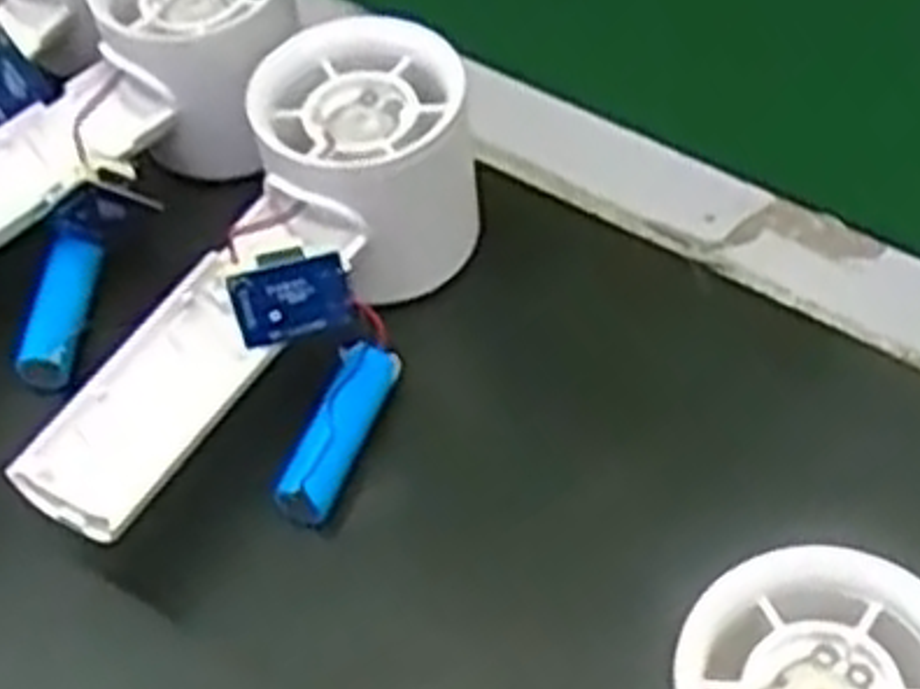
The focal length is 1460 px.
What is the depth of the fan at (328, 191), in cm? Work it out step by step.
Endpoints: (425, 27), (101, 544)
Actual size ≈ 15.9 cm
Size in the image = √((425 − 101)² + (544 − 27)²) = 610 px
Depth = focal length × actual size / size in the image = 1460 × 15.9 / 610 = 38.1 cm
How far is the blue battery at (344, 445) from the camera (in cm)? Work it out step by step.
Endpoints: (381, 344), (294, 523)
Actual size ≈ 5.1 cm
Size in the image = √((381 − 294)² + (523 − 344)²) = 199 px
Depth = focal length × actual size / size in the image = 1460 × 5.1 / 199 = 37.4 cm
